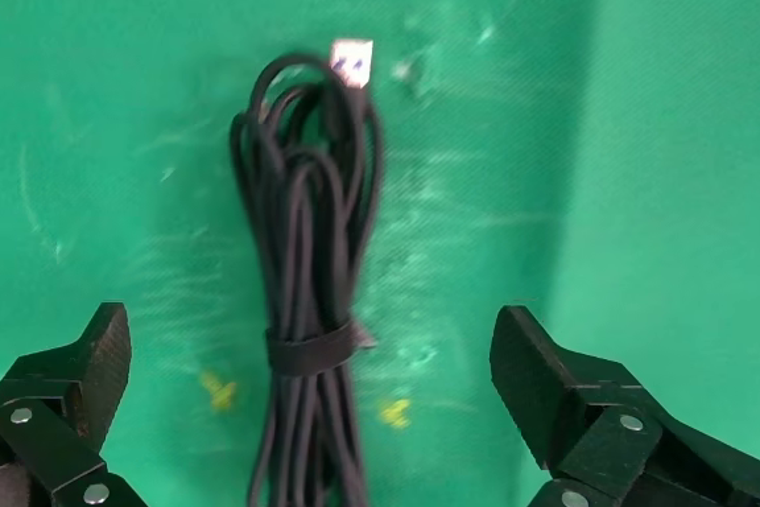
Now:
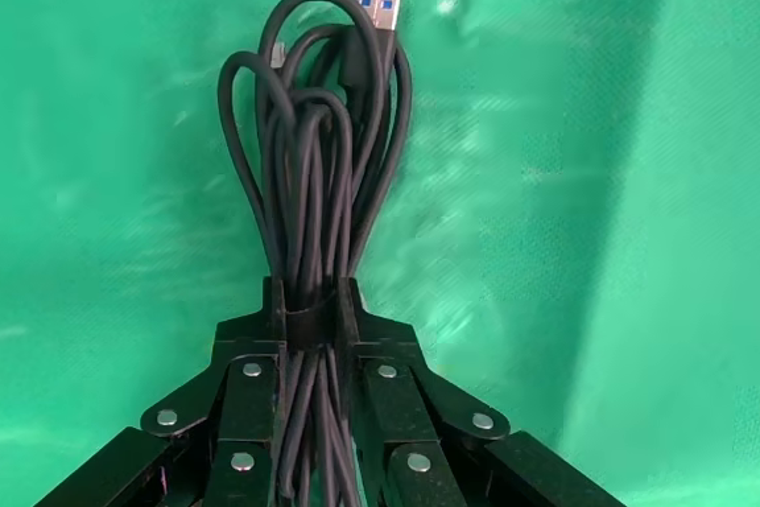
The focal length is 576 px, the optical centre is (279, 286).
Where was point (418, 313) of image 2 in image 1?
[389, 346]
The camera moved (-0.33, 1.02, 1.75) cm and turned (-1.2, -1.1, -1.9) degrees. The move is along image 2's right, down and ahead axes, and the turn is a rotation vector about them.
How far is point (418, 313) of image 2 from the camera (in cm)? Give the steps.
Same point in image 1: (389, 346)
Lens distortion: small
Without the rotation = (389, 346) rotated by (1.2, 1.1, 1.9) degrees = (398, 338)
Shift in y = 338 − 313 = 25 px
Pixels from centre = 338 − 286 = 52 px
Depth = (focal length × move down − pixels from centre × move ahead) ÷ shift = (576 × 1.02 − 52 × 1.75) ÷ 25 = (587.52 − 91) ÷ 25 = 496.52 ÷ 25 = 19.9 cm
